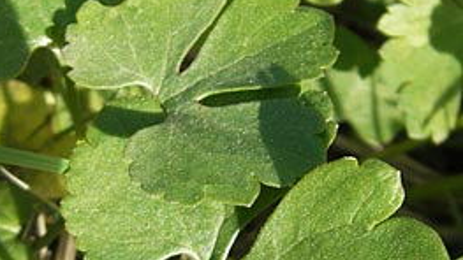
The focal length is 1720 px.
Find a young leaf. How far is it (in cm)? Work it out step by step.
Position in the image: (217, 74)
Edge pixels: (87, 4), (312, 166)
Size in pixels = √((312 − 87)² + (166 − 4)²) = 277 px
Real size ≈ 4.1 cm
Depth = focal length × real size ÷ size in pixels = 1720 × 4.1 ÷ 277 = 25.5 cm
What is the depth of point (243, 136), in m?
0.247
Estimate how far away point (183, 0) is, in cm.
25.8
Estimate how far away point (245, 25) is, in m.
0.258
